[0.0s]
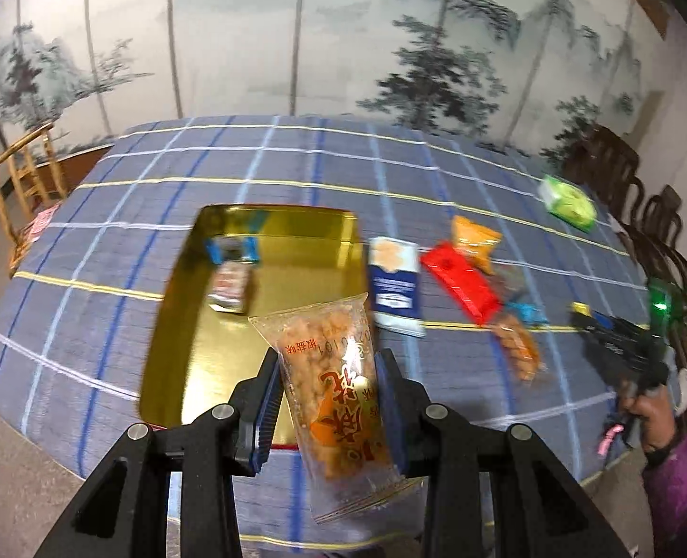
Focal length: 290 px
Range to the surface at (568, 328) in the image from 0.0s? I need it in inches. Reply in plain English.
The image puts the surface at (568, 328) in the image from 0.0s at a depth of 12.6in.
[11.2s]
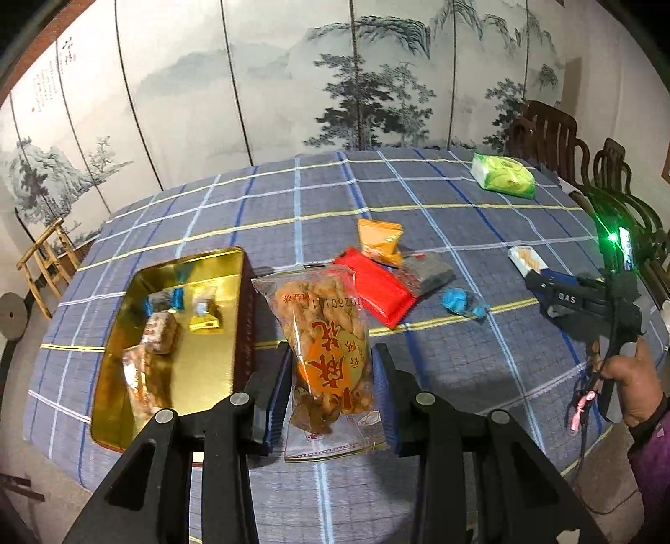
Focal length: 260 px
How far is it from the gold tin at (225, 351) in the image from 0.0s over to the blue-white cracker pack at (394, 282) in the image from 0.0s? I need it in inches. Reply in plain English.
The vector from the gold tin at (225, 351) in the image from 0.0s to the blue-white cracker pack at (394, 282) in the image from 0.0s has a length of 7.2in.
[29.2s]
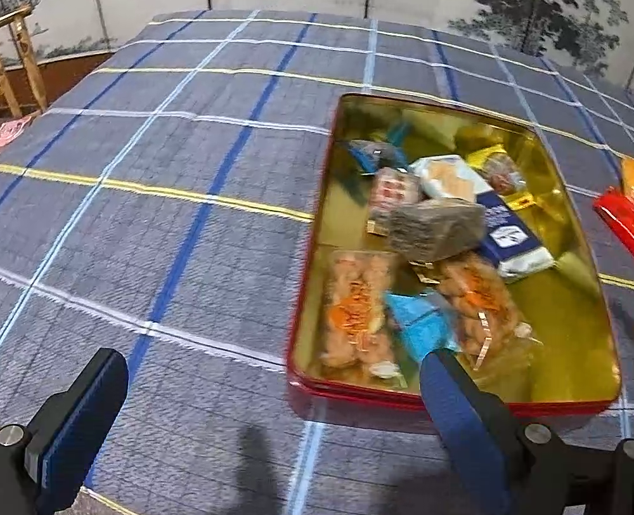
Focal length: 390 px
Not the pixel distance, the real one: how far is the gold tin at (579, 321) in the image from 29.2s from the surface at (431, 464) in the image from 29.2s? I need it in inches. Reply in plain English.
The gold tin at (579, 321) in the image from 29.2s and the surface at (431, 464) in the image from 29.2s sit about 5.0in from each other.
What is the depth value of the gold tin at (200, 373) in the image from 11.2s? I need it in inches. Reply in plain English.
The gold tin at (200, 373) in the image from 11.2s sits 9.4in from the camera.
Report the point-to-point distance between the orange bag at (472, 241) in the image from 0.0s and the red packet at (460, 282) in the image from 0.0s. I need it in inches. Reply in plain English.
The actual distance between the orange bag at (472, 241) in the image from 0.0s and the red packet at (460, 282) in the image from 0.0s is close to 2.4in.
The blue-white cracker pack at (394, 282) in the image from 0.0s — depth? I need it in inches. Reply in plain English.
The range from the camera to the blue-white cracker pack at (394, 282) in the image from 0.0s is 12.0in.
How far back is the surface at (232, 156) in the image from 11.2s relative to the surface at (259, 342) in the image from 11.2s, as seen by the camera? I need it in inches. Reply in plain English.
Compared with the surface at (259, 342) in the image from 11.2s, the surface at (232, 156) in the image from 11.2s is farther from the lens by 29.3in.
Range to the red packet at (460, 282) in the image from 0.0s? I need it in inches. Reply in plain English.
Looking through the camera, the red packet at (460, 282) in the image from 0.0s is about 12.8in away.
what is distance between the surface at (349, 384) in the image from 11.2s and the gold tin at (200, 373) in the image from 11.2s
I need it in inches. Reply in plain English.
The estimated distance from the gold tin at (200, 373) in the image from 11.2s to the surface at (349, 384) in the image from 11.2s is 8.2in.
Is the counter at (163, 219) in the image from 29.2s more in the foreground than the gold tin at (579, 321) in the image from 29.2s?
no
